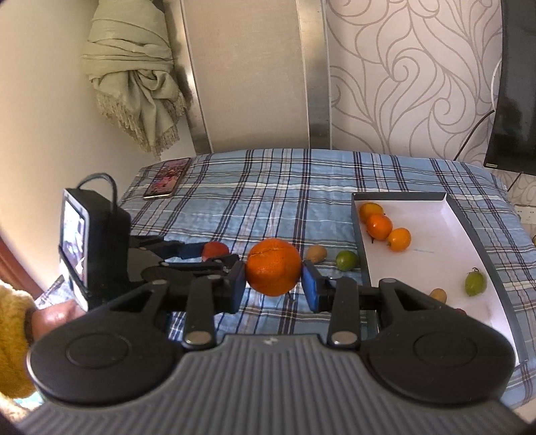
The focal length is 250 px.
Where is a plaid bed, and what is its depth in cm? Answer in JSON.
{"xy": [268, 187], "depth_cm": 47.5}
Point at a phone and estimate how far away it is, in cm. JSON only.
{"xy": [166, 182], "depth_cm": 52.7}
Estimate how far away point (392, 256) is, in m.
0.305
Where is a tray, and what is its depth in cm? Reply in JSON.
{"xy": [435, 234], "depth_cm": 32.0}
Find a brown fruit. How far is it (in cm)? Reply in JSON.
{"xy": [316, 253], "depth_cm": 31.2}
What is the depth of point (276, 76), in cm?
53.7
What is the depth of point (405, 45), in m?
0.448
